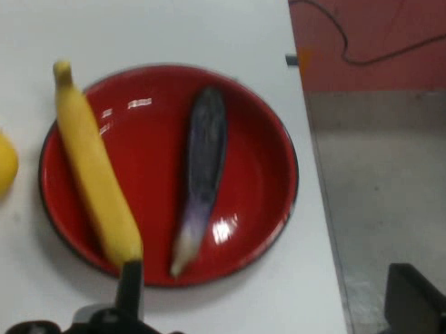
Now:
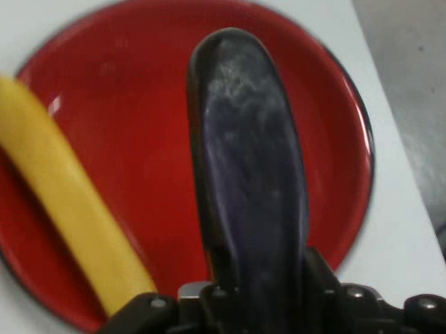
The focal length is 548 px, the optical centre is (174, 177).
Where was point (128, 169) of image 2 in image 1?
[140, 171]
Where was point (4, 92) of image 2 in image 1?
[73, 98]
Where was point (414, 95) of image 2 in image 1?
[367, 225]
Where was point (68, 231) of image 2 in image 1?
[95, 192]
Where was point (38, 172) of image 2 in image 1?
[83, 153]
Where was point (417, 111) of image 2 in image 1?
[367, 238]
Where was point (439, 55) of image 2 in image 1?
[391, 198]
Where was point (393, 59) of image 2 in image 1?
[353, 193]
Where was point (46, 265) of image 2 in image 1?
[73, 215]
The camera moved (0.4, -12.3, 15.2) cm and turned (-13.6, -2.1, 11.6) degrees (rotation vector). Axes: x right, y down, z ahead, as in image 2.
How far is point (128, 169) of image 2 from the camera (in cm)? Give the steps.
In image 1: (140, 171)
Lens distortion: small
Corrected for the turn = (140, 171) rotated by (13.6, 2.1, -11.6) degrees = (145, 44)
Disparity in y = 44 − 169 = -125 px
Pixels from centre = 44 − 177 = -133 px
Depth = (focal length × move down − pixels from centre × move ahead) ÷ disparity = (548 × (-12.3) − (-133) × 15.2) ÷ (-125) = (-6740.4 − (-2021.6)) ÷ (-125) = -4718.8 ÷ (-125) = 37.8 cm
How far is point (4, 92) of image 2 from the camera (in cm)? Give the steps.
In image 1: (73, 98)
Lens distortion: small
Corrected for the turn = (73, 98) rotated by (13.6, 2.1, -11.6) degrees = (60, -18)
Disparity in y = -18 − 92 = -110 px
Pixels from centre = -18 − 177 = -195 px
Depth = (focal length × move down − pixels from centre × move ahead) ÷ disparity = (548 × (-12.3) − (-195) × 15.2) ÷ (-110) = (-6740.4 − (-2964)) ÷ (-110) = -3776.4 ÷ (-110) = 34.3 cm
